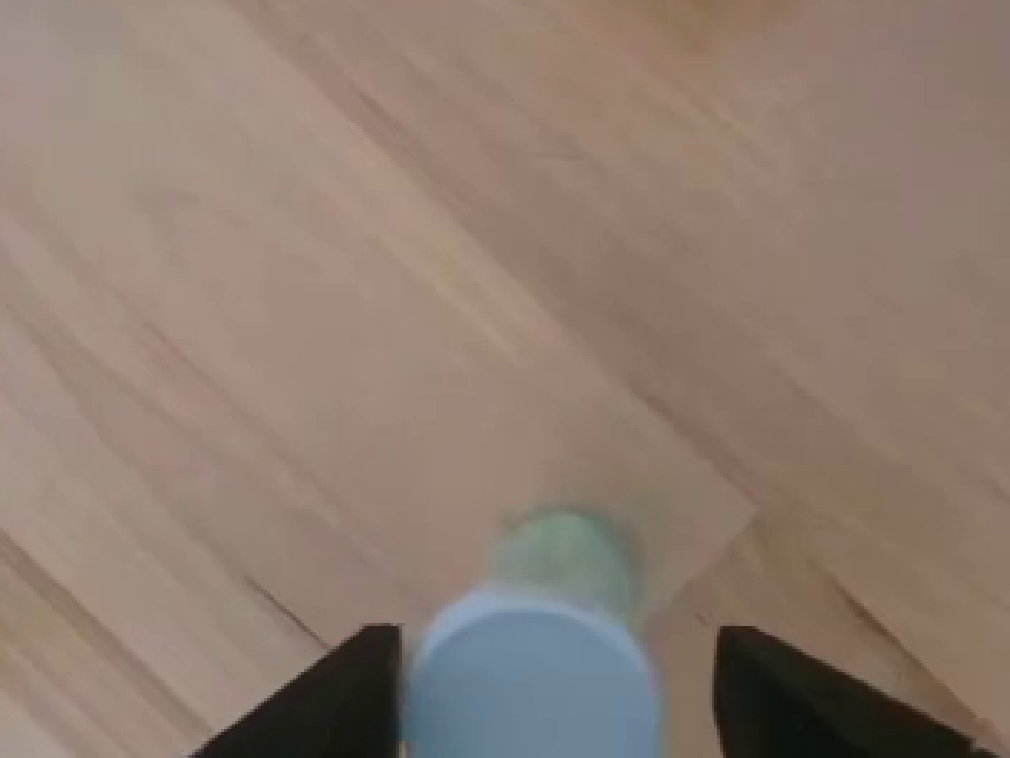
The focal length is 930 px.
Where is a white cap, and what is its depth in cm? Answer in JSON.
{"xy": [529, 684], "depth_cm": 9.3}
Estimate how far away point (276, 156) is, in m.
0.149
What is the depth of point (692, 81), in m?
0.139
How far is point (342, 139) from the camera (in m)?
0.147
